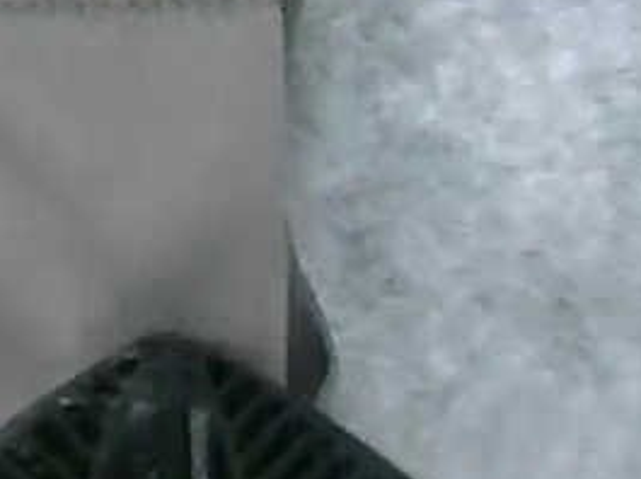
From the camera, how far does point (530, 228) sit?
16.3 centimetres

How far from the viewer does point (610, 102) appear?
6.30 inches

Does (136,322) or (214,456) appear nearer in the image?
(214,456)

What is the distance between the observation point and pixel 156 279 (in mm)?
143

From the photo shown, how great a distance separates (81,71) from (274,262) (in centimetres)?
3.5

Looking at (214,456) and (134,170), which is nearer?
(214,456)

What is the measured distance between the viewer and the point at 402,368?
16.6cm

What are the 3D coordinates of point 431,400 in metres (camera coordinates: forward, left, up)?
(0.169, -0.017, -0.025)

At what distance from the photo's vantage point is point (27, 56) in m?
0.136

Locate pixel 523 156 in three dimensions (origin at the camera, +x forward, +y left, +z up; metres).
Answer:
(0.160, -0.029, 0.012)

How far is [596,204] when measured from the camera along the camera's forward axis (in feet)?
0.539

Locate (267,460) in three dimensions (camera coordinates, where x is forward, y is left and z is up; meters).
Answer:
(0.113, 0.005, -0.023)

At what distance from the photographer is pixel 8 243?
0.140m

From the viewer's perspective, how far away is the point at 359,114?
6.05 inches

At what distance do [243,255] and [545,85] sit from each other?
50 mm

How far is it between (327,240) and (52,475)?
6.3cm

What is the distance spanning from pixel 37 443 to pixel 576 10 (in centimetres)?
9.5

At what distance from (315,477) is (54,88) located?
0.201 feet

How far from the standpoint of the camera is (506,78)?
0.156m

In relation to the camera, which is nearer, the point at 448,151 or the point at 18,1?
the point at 18,1
